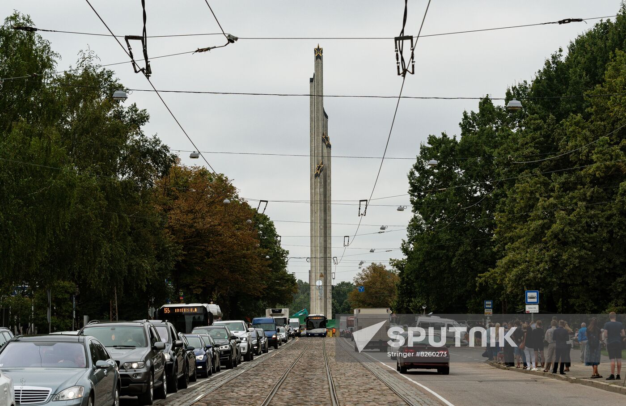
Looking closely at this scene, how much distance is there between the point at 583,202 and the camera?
130 feet

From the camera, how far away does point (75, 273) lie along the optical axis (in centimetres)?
3791

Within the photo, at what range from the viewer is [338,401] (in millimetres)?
16750

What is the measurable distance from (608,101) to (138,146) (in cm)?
2739

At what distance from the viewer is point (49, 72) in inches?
1414

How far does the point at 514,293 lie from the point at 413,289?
24539 mm

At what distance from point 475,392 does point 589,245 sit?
73.4ft

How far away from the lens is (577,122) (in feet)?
135

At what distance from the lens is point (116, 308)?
159ft

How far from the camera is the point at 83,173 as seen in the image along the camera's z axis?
3753 centimetres

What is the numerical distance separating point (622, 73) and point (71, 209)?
81.8 ft

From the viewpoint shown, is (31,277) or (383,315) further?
(383,315)

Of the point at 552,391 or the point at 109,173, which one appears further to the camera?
the point at 109,173

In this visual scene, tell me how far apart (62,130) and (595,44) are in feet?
96.4

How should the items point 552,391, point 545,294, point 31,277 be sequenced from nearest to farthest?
point 552,391, point 31,277, point 545,294

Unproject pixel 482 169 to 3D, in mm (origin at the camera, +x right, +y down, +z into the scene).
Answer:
(10967, -2188, 53750)

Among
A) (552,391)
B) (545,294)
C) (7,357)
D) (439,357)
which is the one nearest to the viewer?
(7,357)

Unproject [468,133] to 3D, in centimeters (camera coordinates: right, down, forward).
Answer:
(1079, -483, 5759)

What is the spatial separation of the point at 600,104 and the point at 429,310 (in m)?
28.9

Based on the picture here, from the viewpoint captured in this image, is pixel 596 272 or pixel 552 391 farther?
pixel 596 272

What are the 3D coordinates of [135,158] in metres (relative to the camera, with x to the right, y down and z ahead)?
(-10.21, -2.56, 47.78)

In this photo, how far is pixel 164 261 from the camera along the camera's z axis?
179 feet

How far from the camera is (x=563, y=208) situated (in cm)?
4025
